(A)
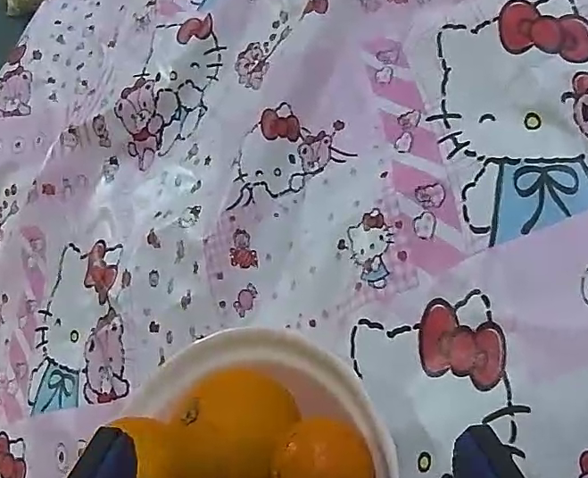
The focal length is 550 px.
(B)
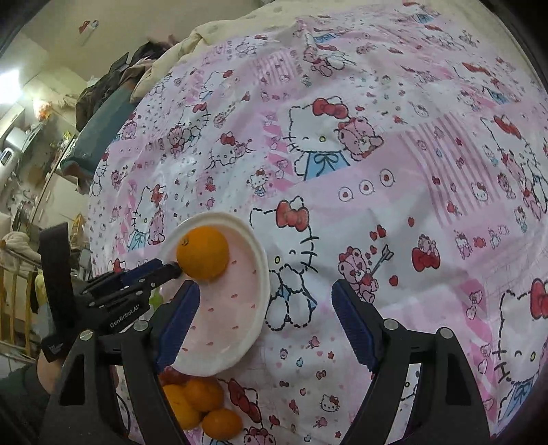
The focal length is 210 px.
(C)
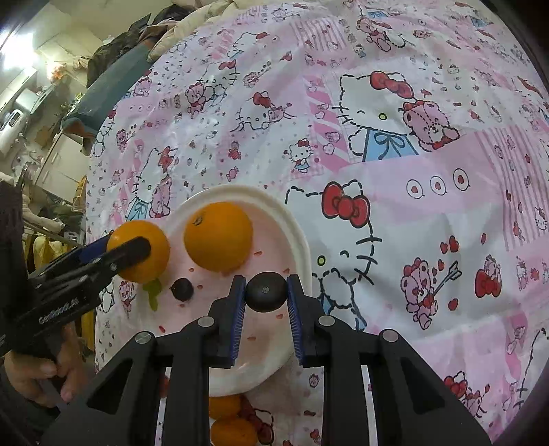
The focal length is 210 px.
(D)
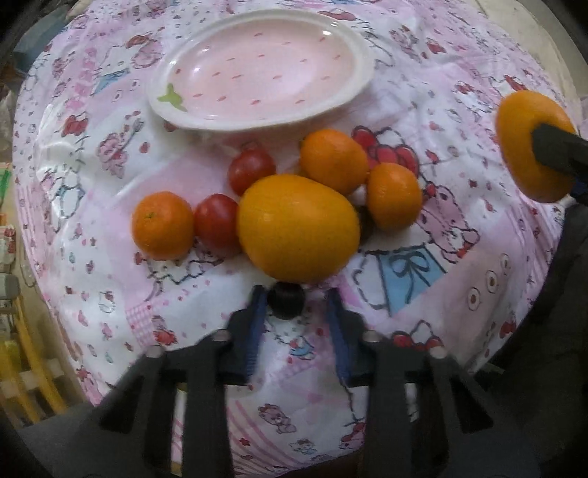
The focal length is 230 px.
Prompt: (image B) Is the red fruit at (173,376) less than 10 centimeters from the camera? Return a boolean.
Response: False

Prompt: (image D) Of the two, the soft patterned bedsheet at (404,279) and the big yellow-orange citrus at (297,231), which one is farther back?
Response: The soft patterned bedsheet.

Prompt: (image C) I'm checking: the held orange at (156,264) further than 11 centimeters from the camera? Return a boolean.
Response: True

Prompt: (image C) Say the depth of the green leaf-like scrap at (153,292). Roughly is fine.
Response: Approximately 21 centimeters.

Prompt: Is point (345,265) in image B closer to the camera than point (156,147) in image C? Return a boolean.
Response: True

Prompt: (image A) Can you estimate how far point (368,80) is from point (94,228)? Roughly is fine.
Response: Approximately 24 centimeters.

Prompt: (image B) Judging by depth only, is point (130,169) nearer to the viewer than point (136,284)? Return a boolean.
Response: False

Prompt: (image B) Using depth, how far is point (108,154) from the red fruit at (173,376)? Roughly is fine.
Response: Approximately 52 centimeters.

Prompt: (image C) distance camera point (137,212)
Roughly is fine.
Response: Approximately 27 centimeters.

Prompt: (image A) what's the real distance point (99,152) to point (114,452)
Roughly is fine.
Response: Approximately 37 centimeters.

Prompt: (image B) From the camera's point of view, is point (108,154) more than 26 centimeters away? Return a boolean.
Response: True

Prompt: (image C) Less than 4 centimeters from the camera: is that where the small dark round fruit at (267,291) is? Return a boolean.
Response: False

